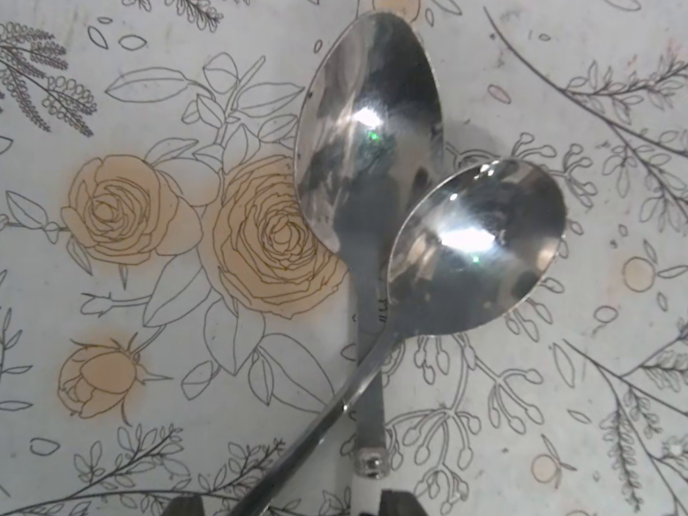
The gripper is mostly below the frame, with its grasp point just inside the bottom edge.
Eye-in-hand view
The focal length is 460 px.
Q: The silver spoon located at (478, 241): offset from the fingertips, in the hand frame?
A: 4.2 cm to the right / 4.5 cm up / 2.9 cm forward
